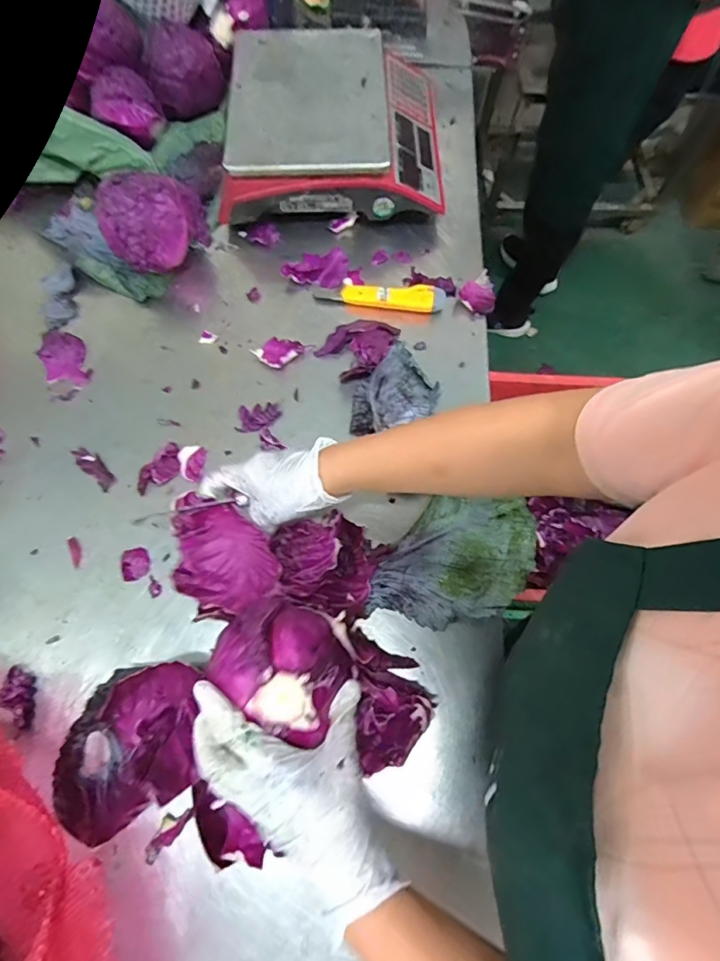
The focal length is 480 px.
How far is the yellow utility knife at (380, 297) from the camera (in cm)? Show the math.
Edge pixels: (316, 299), (445, 299)
True size across the view ~ 17.3 cm
Size in pixels = 445 - 316 = 129 px
Depth = focal length * true size / size in pixels = 480 * 17.3 / 129 = 64.4 cm
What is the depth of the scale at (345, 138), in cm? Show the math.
Edge pixels: (225, 127), (437, 127)
True size across the view ~ 30.3 cm
Size in pixels = 437 - 225 = 212 px
Depth = focal length * true size / size in pixels = 480 * 30.3 / 212 = 68.6 cm
